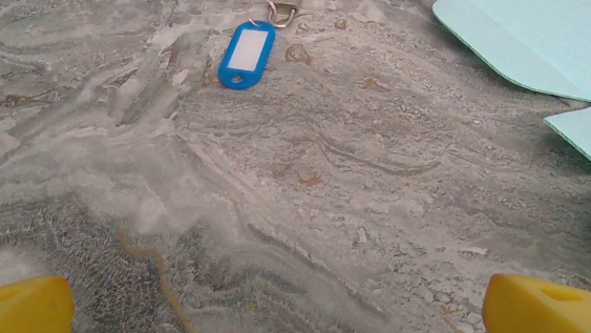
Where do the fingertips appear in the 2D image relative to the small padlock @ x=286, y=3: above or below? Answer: Below
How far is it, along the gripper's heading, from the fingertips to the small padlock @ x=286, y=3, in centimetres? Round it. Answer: Around 18 centimetres
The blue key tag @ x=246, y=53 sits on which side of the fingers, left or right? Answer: Left
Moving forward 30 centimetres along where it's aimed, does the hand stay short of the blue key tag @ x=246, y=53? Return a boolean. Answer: False
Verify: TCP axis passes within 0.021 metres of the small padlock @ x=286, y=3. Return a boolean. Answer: False
